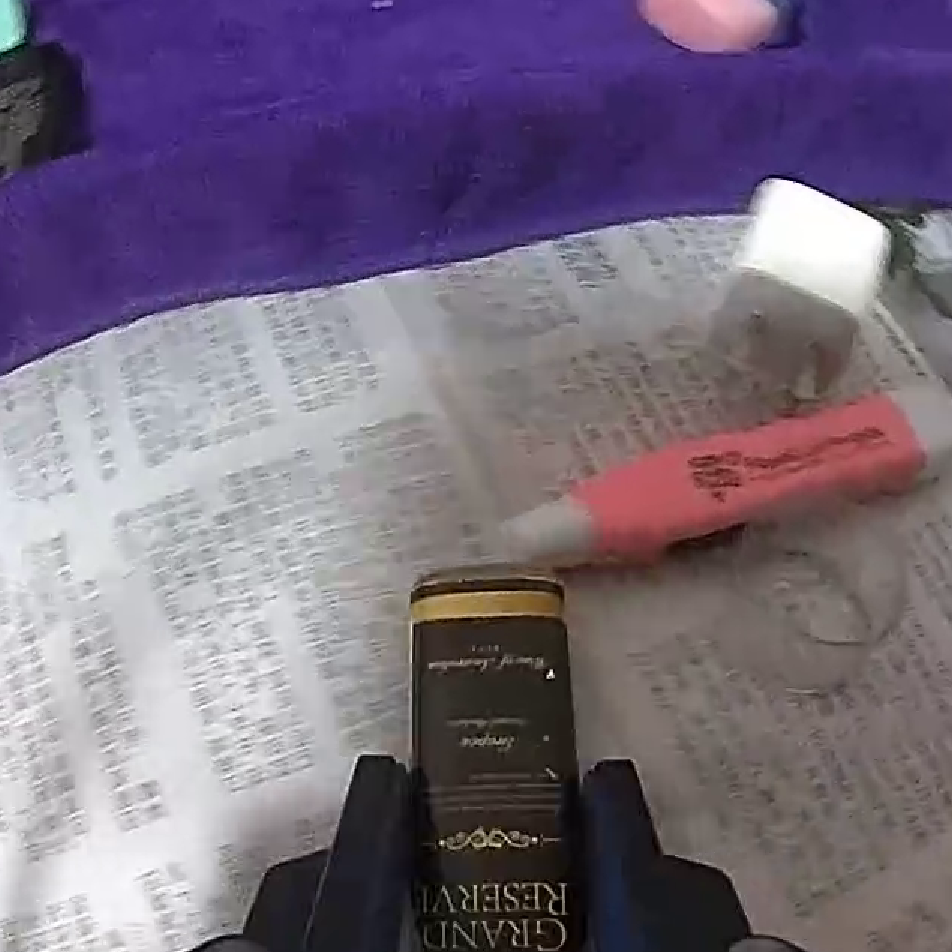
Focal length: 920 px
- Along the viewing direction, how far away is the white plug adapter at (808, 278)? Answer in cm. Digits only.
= 15
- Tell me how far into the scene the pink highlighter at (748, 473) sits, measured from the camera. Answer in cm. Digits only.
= 15
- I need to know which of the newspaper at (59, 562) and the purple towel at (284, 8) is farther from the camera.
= purple towel
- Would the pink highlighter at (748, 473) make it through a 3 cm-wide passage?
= yes
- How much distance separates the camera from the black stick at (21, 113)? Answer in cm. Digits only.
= 17
